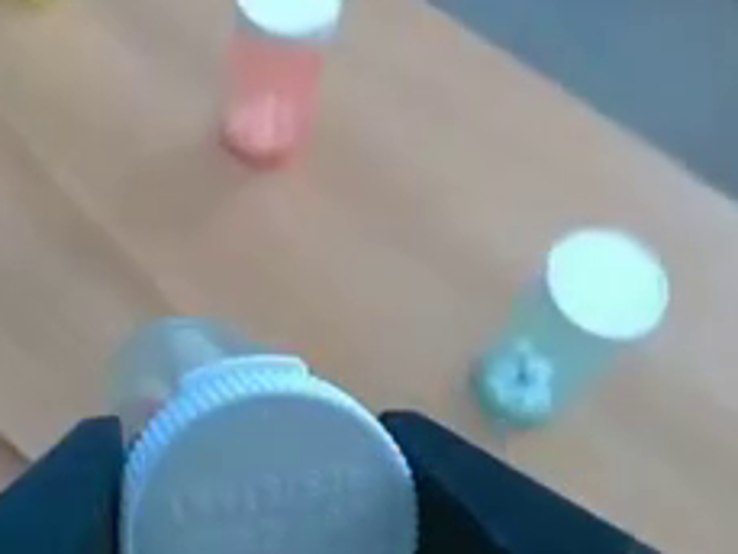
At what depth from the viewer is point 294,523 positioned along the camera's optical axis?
0.087m

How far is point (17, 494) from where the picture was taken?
0.265ft

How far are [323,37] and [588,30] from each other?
1561 mm

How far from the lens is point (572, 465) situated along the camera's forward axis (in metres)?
0.286

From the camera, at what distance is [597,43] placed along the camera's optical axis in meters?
1.742

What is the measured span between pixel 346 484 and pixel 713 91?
5.765 ft

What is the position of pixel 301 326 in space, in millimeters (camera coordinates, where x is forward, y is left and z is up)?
(287, 20, -14)

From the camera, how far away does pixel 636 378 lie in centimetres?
30.2

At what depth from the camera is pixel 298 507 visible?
3.43 inches

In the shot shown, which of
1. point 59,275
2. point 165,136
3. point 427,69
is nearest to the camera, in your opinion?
point 59,275

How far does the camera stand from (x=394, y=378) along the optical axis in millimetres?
286

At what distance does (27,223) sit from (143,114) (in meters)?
0.051

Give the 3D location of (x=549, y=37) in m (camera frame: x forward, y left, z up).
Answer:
(1.726, -0.272, 0.378)

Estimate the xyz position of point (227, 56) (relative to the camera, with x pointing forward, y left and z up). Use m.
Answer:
(0.326, 0.045, 0.069)

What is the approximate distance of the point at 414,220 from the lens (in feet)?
1.022

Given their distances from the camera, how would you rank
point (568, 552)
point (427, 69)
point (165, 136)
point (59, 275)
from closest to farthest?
point (568, 552) → point (59, 275) → point (165, 136) → point (427, 69)

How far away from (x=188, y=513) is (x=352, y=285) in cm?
21.4

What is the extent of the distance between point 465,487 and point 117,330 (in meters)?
0.199

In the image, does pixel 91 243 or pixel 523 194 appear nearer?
pixel 91 243

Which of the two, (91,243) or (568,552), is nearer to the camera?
(568,552)

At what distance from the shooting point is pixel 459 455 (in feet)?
0.320

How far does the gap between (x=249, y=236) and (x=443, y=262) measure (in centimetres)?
5.5

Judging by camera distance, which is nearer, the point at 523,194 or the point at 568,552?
the point at 568,552
